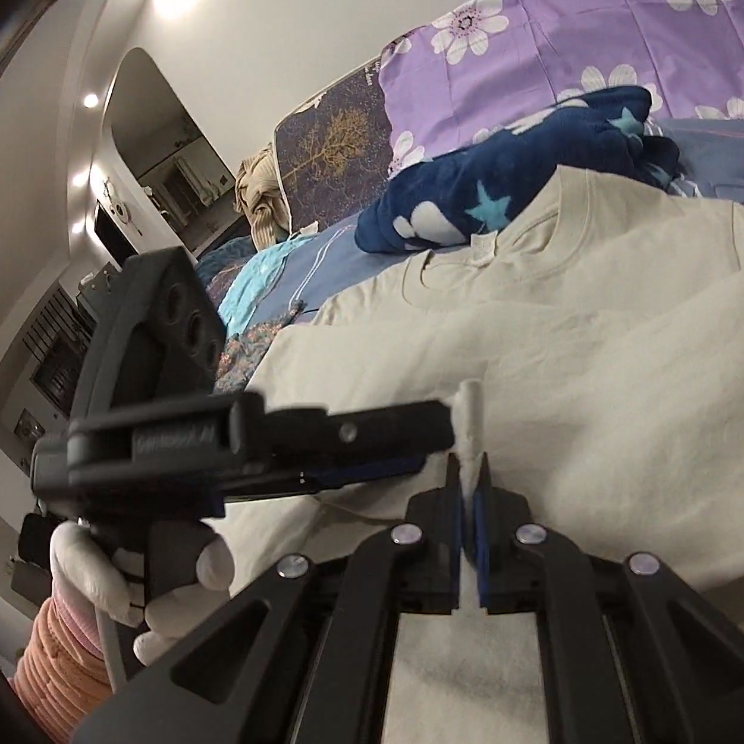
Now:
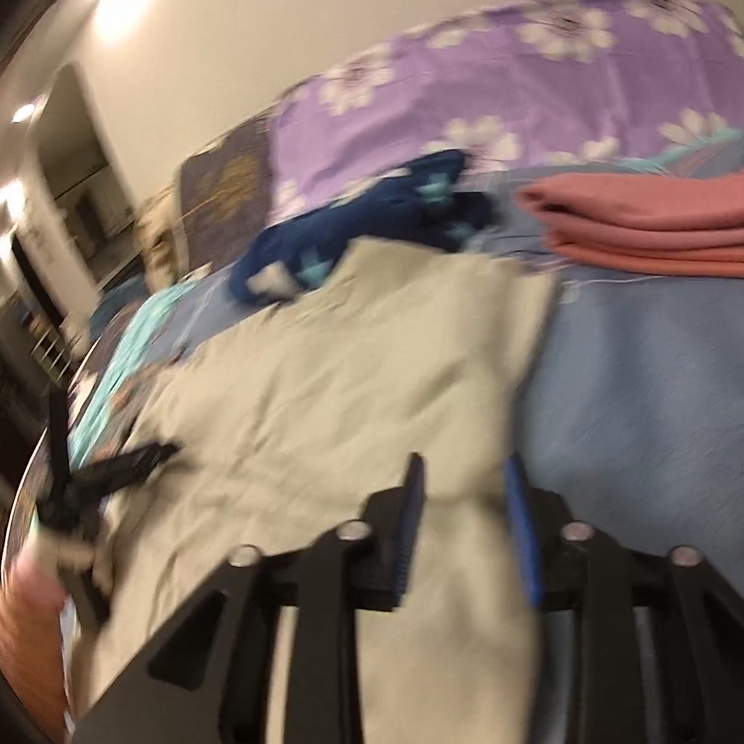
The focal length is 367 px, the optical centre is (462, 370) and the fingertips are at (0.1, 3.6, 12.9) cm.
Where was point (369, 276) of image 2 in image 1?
[579, 214]
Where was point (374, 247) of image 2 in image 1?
[586, 176]
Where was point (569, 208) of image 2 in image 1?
out of view
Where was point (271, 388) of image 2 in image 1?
[442, 348]
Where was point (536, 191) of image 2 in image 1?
out of view
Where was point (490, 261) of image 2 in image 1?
[741, 208]
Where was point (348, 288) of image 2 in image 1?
[549, 227]
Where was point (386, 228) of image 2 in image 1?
[585, 160]
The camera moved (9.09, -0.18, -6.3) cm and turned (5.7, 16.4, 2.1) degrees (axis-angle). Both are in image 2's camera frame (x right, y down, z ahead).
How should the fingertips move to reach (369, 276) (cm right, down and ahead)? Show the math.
Match in image 1: (579, 214)
Lens distortion: too large to triangulate
Depth by eye: about 31.5 cm
Right of the camera: about -8.4 cm
Down from the camera: about -8.4 cm
Offset = (right, down, depth) - fingertips = (-8.4, -8.4, 31.5) - (0.1, 3.6, 12.9) = (-8.5, -12.0, 18.6) cm
Would the fingertips close on that exact spot? no
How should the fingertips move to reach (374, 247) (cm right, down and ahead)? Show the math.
Match in image 1: (586, 176)
Lens distortion: too large to triangulate
Depth by eye: about 30.9 cm
Right of the camera: about -7.8 cm
Down from the camera: about -11.0 cm
Offset = (right, down, depth) - fingertips = (-7.8, -11.0, 30.9) - (0.1, 3.6, 12.9) = (-7.9, -14.6, 18.0) cm
Would the fingertips close on that exact spot? no
